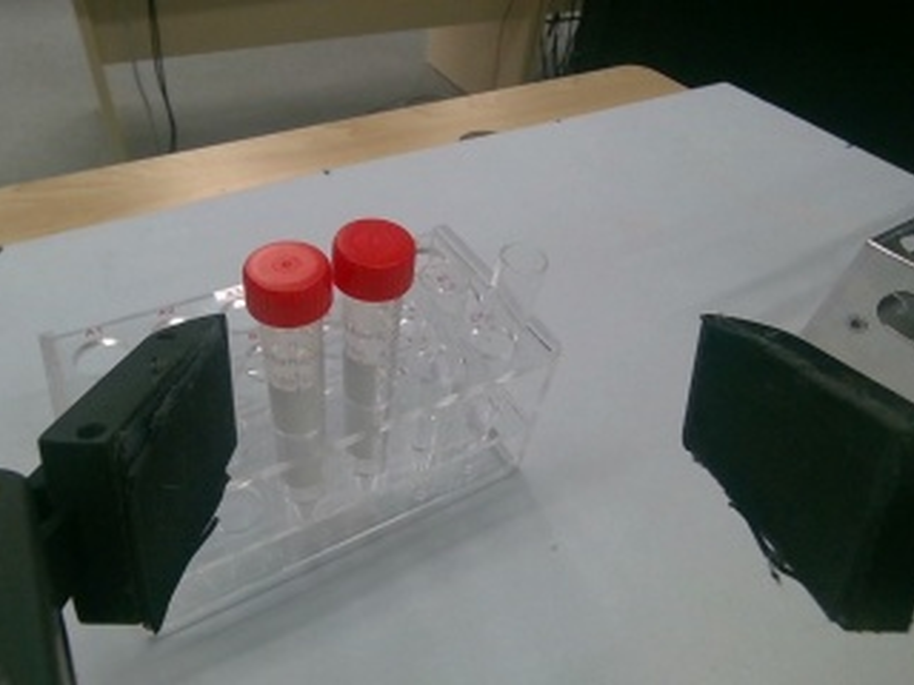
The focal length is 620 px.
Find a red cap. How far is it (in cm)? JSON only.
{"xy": [372, 244], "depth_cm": 15.3}
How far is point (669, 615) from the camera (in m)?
0.22
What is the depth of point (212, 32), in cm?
138.5
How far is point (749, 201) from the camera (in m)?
0.42
